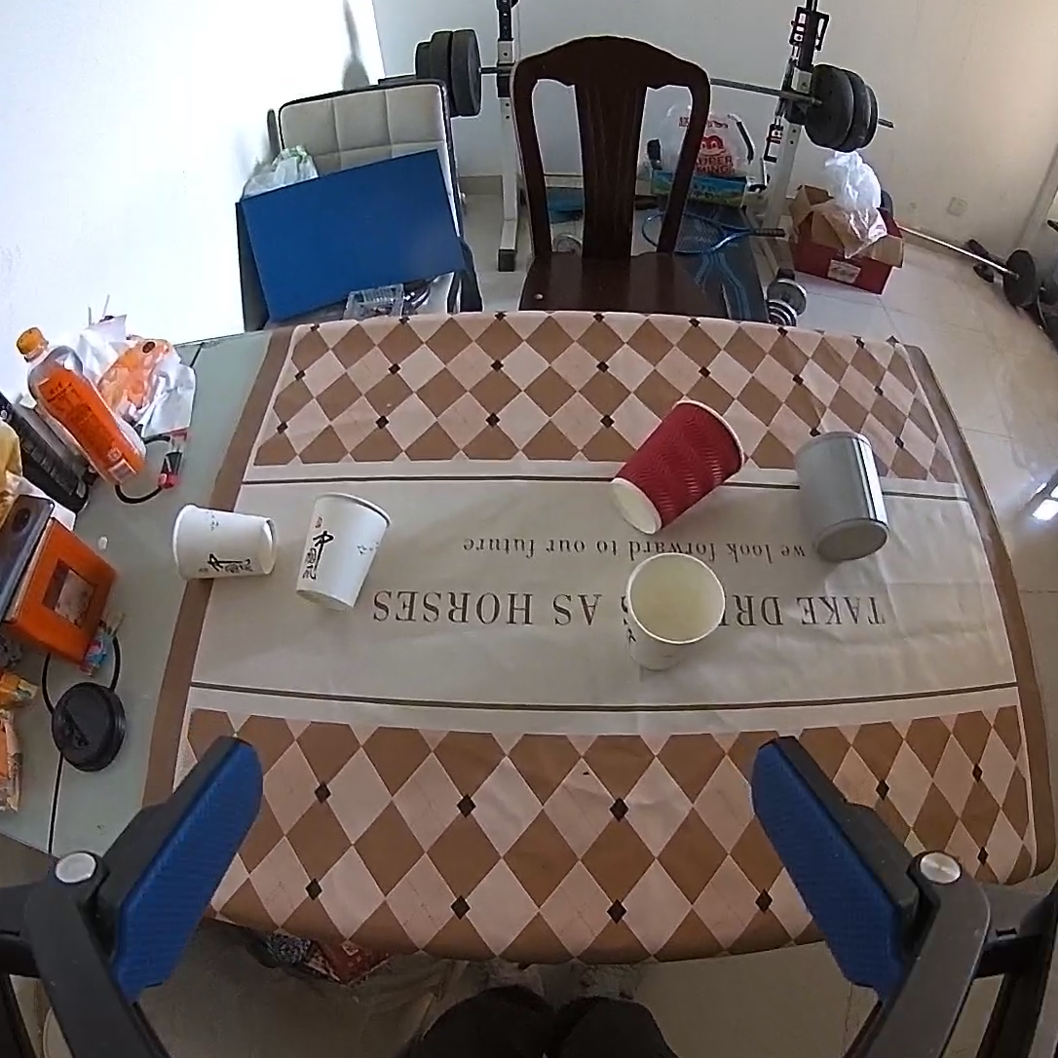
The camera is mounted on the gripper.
(1) Should a rope on the black lid be pulled rightwards to centre it in the frame?
Solution: Yes
(2) Which way would a fan aimed from the white paper cup @ x=673, y=610 at the grey metal mug push the air, right or left as seen by the camera?
Solution: Right
(3) To tow the black lid over to the white printed cup @ x=342, y=551, which way should the robot drag it, right or left?
Solution: Right
(4) Which side of the red ribbed paper cup @ x=679, y=477, left or right in the camera view, faces away from the white printed cup @ x=342, y=551?
Solution: Right
(5) To shift a digital zoom from framing the grey metal mug to framing the orange bottle @ x=80, y=407, which horizontal direction must the view pan in the image, left or right?
Solution: Left
(6) If this image were split down the middle into two tiles, which tile would hold the part of the orange box @ x=56, y=592, left or right?
Solution: Left
